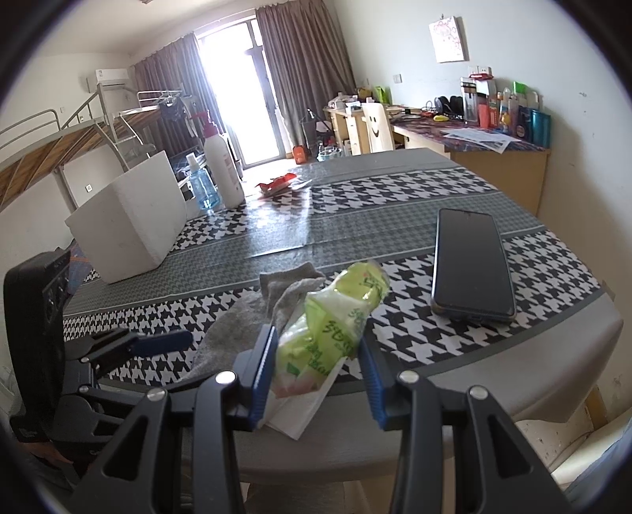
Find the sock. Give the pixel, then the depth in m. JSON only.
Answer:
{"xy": [237, 328], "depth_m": 0.191}

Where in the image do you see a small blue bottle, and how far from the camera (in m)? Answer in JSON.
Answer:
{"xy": [202, 186], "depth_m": 0.454}

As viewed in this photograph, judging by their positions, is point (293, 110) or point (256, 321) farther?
point (293, 110)

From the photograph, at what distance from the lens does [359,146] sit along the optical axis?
1.710 meters

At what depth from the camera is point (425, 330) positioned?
17.0 centimetres

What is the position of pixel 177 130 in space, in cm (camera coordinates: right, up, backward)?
(-226.1, 226.6, -299.8)

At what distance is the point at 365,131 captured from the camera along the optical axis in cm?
160.2

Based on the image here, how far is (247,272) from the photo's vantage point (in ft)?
0.896

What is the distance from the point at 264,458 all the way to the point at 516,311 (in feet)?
0.703

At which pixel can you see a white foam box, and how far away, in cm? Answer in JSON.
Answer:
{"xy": [126, 222], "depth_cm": 27.4}

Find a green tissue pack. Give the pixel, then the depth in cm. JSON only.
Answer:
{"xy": [336, 316], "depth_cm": 11.0}

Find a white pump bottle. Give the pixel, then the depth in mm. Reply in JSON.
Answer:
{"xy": [221, 166], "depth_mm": 389}

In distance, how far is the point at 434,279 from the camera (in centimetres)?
19.0

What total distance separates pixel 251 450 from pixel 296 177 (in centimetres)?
44.7

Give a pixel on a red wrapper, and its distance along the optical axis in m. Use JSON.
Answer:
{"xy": [277, 184], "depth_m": 0.428}

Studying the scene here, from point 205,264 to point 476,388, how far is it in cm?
32.6

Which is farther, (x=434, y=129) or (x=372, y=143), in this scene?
(x=372, y=143)

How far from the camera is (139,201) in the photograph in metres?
0.294

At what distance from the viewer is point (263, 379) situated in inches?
3.29

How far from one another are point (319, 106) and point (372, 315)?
3847 mm

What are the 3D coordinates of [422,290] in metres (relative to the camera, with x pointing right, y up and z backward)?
(0.094, -0.019, -0.200)

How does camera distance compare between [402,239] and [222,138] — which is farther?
[222,138]

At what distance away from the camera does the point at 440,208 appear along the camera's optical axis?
296 mm
